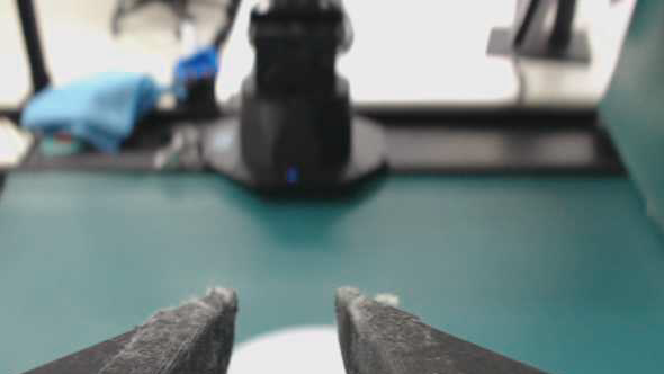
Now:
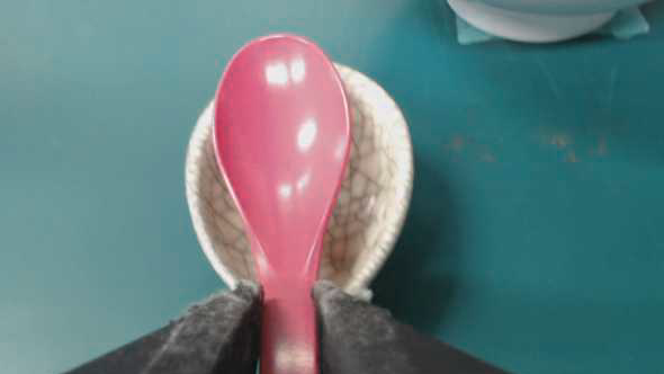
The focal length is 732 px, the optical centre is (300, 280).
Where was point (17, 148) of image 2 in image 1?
out of view
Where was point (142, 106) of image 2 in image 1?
out of view
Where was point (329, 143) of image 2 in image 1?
out of view
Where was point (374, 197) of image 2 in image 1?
out of view
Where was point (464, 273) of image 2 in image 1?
out of view
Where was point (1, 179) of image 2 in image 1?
out of view
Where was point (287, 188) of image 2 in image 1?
out of view
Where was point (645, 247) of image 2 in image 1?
out of view
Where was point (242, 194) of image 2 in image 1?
out of view
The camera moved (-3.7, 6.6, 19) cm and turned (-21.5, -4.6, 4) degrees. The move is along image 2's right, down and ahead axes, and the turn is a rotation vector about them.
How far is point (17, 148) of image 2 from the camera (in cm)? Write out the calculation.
Match in image 1: out of view, so can't triangulate
Estimated depth ~ 26.0 cm
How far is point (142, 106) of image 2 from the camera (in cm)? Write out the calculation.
Match in image 1: out of view, so can't triangulate
Estimated depth ~ 26.5 cm
